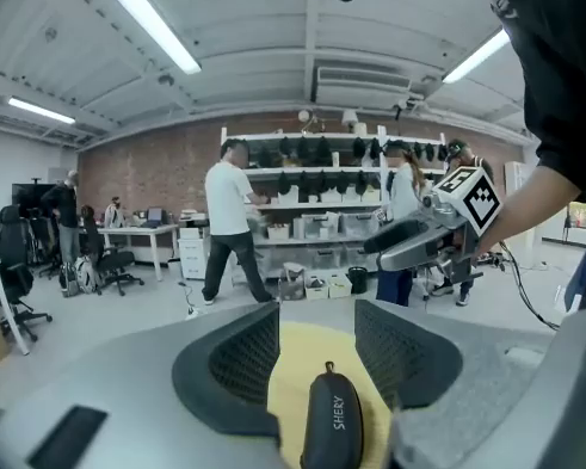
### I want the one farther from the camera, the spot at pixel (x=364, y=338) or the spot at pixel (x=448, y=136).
The spot at pixel (x=448, y=136) is the farther one.

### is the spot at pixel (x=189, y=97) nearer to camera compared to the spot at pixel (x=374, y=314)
No

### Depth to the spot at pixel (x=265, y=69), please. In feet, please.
That's 6.3 ft.

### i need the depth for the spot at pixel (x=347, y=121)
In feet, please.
About 6.3 ft from the camera.

